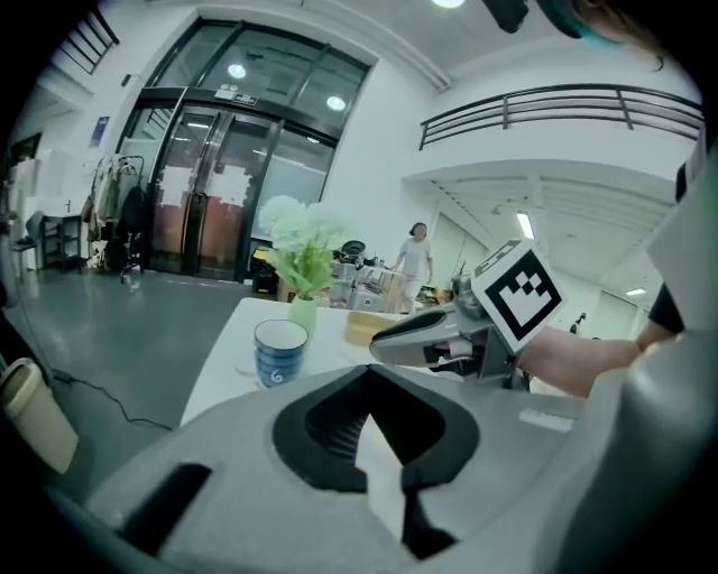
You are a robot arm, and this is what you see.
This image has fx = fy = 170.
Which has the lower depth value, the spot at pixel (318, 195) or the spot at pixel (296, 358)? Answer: the spot at pixel (296, 358)
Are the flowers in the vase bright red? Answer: No, they're pale, whitish green.
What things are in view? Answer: A cup, a vase of flowers, a white table, grippers with a black-and-white marker, a bin, a clothes rack, glass doors, a railing and people.
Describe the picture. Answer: A fisheye view over a gripper shows a white table with a few items on it in a large room, with another gripper nearby and a person standing in the background.
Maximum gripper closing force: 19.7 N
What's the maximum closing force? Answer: 19.7 N
